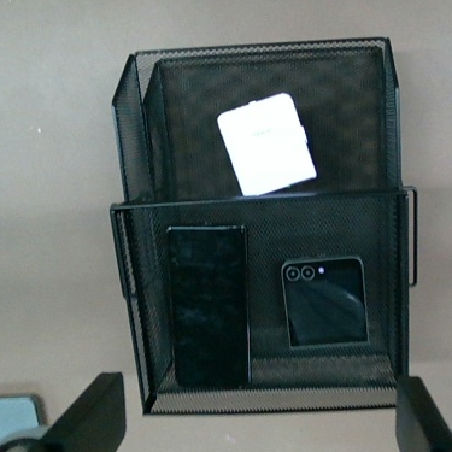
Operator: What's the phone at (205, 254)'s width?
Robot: 0.070 m
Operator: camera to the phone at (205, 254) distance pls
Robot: 0.416 m
